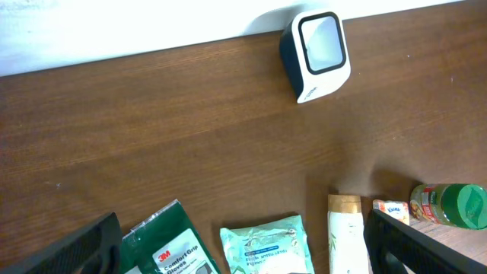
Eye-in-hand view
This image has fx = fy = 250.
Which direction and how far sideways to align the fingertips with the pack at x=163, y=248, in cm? Maybe 11.0 cm left.
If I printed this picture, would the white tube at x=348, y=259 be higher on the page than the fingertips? No.
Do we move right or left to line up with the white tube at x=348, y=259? Right, judging by the image.
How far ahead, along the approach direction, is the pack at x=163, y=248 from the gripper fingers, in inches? Roughly 6.4 in.
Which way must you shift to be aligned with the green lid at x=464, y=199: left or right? Pretty sure it's right.
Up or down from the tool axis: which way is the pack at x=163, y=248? It's down.
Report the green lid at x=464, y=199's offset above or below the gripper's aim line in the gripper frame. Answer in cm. Move the gripper 16.7 cm down.
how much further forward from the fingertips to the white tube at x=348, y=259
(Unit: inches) Approximately 6.7 in.
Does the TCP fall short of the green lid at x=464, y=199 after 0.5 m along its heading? no
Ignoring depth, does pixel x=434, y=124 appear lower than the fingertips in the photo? No.
